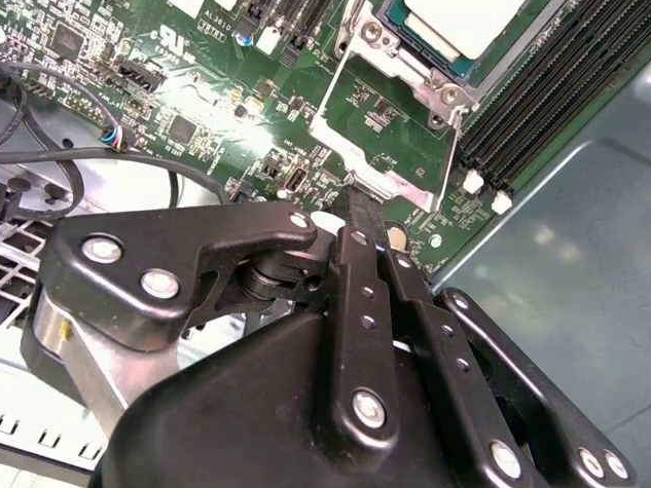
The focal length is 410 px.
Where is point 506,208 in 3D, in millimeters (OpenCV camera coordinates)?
(90, -18, 204)

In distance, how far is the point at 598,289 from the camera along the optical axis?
15.7 centimetres

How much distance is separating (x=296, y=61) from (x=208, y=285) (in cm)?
12.7

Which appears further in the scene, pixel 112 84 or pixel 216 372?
pixel 112 84

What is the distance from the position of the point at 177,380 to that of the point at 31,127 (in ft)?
0.626

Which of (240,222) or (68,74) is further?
(68,74)

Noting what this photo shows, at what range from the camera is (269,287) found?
0.362 feet

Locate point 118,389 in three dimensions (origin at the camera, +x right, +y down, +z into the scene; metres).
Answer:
(-0.032, 0.022, 0.062)

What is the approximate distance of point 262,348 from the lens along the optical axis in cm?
7.3

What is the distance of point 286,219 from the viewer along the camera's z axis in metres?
0.112

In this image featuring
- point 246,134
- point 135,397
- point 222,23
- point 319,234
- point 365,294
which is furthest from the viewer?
point 246,134

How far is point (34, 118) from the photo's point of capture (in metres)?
0.204

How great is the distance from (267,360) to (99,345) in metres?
0.028

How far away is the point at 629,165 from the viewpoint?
0.562ft

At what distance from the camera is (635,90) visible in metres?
0.187

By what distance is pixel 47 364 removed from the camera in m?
0.076

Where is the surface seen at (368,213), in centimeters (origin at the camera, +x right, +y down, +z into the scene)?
(1.6, -1.1, 15.2)

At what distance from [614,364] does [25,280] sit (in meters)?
0.242

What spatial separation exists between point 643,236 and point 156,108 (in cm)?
21.2

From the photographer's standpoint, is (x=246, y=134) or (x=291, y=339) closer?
(x=291, y=339)

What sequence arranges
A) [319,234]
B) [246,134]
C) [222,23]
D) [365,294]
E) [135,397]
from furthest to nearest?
[246,134], [222,23], [319,234], [365,294], [135,397]

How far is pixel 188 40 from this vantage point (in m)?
0.177

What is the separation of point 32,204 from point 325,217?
179 millimetres
